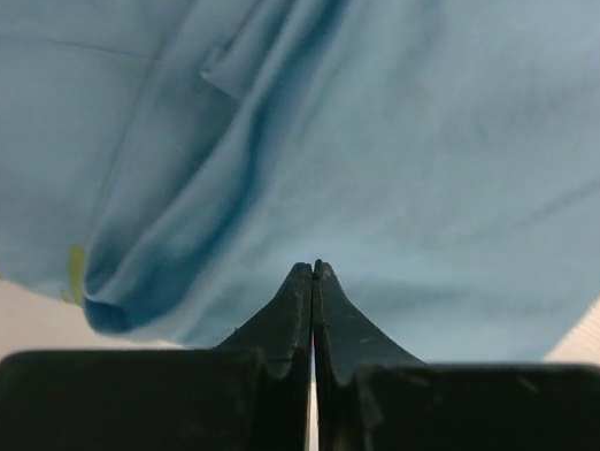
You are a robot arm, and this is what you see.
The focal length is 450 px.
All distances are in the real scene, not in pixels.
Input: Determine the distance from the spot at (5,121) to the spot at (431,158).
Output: 16.1 centimetres
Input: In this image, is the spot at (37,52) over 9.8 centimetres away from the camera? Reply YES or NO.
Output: YES
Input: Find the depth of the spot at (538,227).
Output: 20.4 centimetres
